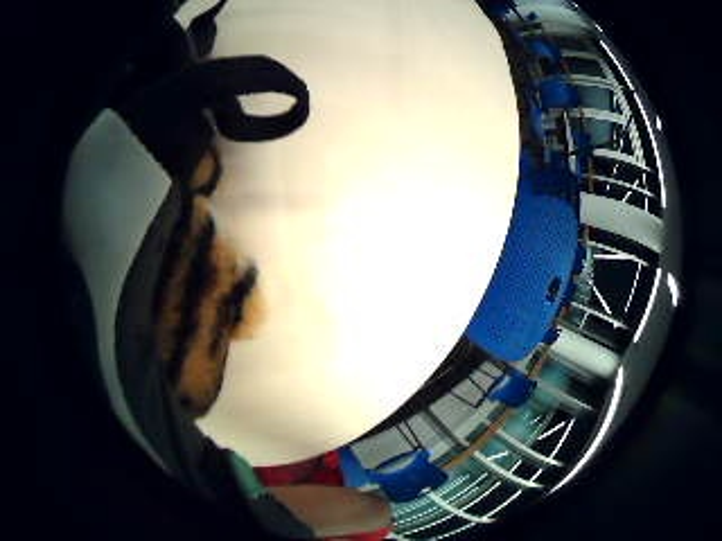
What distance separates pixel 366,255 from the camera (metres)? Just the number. 0.066
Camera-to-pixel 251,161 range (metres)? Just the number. 0.042
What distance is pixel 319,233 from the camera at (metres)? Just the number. 0.058
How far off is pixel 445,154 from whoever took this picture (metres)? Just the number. 0.066
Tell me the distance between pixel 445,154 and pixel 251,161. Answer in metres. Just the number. 0.079
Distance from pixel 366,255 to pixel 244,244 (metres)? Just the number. 0.044
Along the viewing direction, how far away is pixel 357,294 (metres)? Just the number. 0.068
